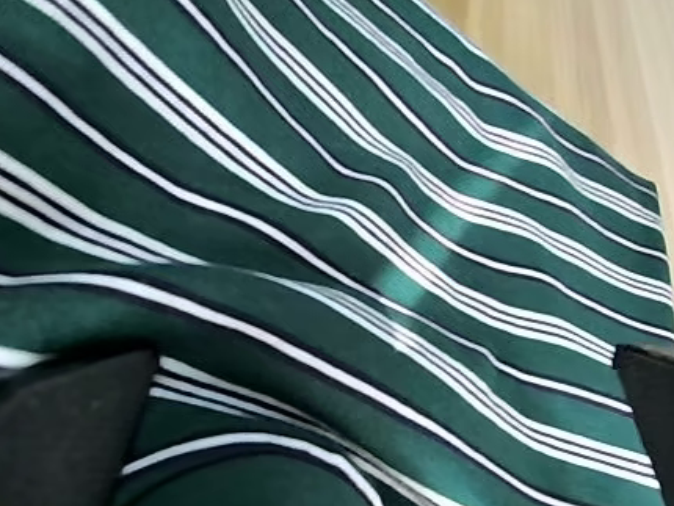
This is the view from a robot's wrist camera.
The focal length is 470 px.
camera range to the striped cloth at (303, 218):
6.1 in
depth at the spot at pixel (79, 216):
4.5 in
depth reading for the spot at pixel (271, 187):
6.0 in
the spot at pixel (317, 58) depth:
7.5 in
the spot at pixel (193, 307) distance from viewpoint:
3.6 in
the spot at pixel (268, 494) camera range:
3.1 in
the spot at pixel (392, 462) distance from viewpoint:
4.8 in
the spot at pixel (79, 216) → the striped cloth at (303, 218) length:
2.5 in
